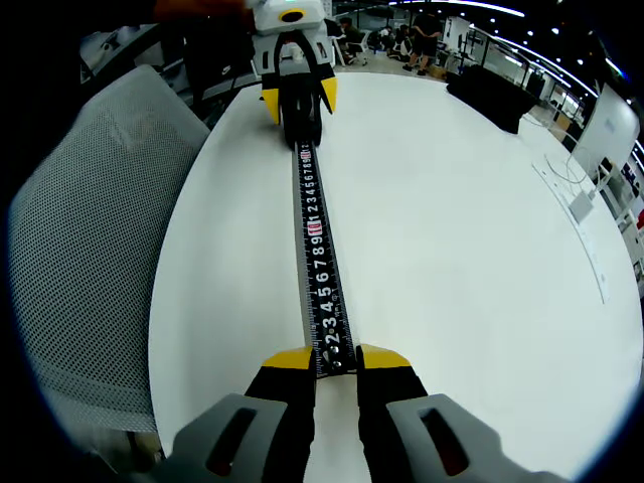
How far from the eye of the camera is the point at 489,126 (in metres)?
0.313

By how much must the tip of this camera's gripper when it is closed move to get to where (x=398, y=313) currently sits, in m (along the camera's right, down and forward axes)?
(0.043, -0.016, 0.012)

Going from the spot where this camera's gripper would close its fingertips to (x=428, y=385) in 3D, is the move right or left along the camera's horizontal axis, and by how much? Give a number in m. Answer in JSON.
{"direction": "right", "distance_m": 0.061}

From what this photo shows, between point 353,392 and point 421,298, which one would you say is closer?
point 353,392

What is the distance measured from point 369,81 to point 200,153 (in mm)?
429

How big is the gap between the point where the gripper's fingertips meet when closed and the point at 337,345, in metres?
0.007

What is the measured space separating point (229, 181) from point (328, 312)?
180 millimetres

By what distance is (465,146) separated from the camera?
0.251 m

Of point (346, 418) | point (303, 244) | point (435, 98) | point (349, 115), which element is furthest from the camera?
point (435, 98)

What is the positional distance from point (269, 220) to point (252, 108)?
0.305m

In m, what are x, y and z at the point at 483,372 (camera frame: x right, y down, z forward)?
(0.114, 0.094, 0.108)

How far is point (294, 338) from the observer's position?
131 mm

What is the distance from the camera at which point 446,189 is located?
0.199 metres

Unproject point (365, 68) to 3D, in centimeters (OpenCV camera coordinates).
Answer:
(61.6, -311.4, 273.3)

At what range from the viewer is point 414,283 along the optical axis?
149 millimetres

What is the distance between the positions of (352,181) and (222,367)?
197mm

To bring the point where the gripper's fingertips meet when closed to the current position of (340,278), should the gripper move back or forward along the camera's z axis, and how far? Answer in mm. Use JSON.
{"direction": "forward", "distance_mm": 27}

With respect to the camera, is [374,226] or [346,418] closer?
[346,418]

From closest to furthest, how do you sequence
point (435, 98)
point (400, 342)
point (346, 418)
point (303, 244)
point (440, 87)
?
point (346, 418)
point (400, 342)
point (303, 244)
point (435, 98)
point (440, 87)

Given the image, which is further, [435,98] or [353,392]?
[435,98]

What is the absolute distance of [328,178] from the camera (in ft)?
0.680

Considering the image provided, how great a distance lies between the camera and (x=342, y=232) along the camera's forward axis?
0.566ft

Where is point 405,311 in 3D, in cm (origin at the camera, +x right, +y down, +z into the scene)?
(5.2, 4.5, 13.8)

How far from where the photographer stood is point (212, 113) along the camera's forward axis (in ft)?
3.525

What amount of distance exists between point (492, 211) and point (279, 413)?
25.3 cm

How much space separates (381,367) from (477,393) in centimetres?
10.4

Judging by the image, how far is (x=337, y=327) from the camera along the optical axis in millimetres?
126
